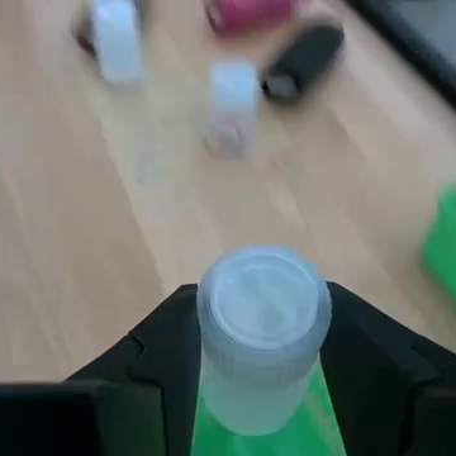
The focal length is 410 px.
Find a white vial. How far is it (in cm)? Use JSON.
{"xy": [115, 37], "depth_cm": 30.3}
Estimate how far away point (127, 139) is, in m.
0.308
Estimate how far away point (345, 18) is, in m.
0.430
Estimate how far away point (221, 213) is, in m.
0.279
